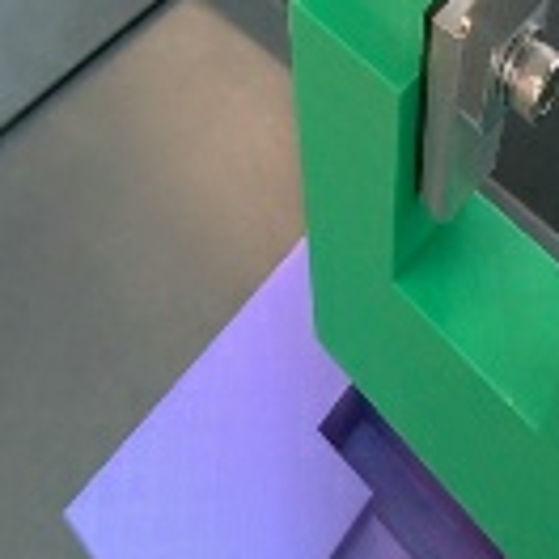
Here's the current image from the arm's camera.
- the spot at [434, 14] distance to camera: 0.112 m
- lens-to-spot at [370, 188] distance: 0.143 m
- the spot at [451, 61] vs the spot at [404, 328] farther: the spot at [404, 328]
- the spot at [171, 349] camera depth: 0.398 m
- the spot at [175, 307] depth: 0.410 m
- lens-to-spot at [226, 370] distance: 0.328 m
